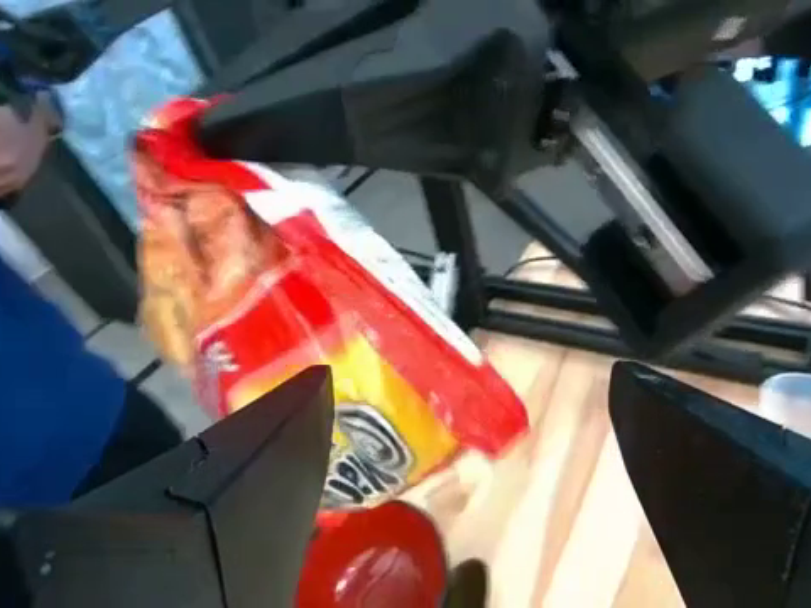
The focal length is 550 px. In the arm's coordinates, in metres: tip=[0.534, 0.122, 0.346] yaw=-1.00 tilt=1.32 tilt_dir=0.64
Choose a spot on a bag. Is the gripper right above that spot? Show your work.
Bag: at (283, 293)
Where the gripper would land: (484, 393)
Error right in the image ≈ -0.037 m
Error up in the image ≈ 0.015 m
Image right, in the arm's axes = (cos(yaw), sin(yaw)) = (cos(-1.00), sin(-1.00)) = (0.540, -0.841)
Image up, in the arm's axes = (-sin(yaw), cos(yaw)) = (0.841, 0.540)
Move = error right * image right + error up * image up = -0.037 * (0.540, -0.841) + 0.015 * (0.841, 0.540) = (-0.007, 0.039) m
Goal = tip + move = (0.534, 0.122) + (-0.007, 0.039) = (0.527, 0.161) m
Length of the move = sqrt((-0.007)^2 + 0.039^2) = 0.040 m
Lined up (within 0.02 m)? 0.040 >= 0.02, so no
